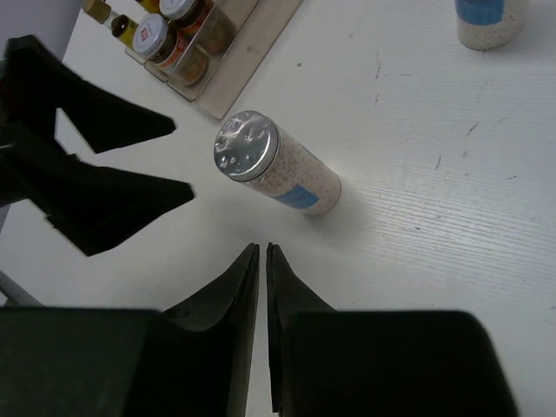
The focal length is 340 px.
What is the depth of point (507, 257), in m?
0.291
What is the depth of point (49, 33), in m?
0.836
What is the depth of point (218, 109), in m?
0.513
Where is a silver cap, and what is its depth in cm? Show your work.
Location: (248, 139)
Edge pixels: (230, 177), (261, 115)
Apparent size = sqrt((261 - 230)**2 + (177 - 115)**2) = 69 px
True size ~ 5.5 cm
Distance from the camera = focal length * true size / apparent size = 340 * 5.5 / 69 = 27.1 cm
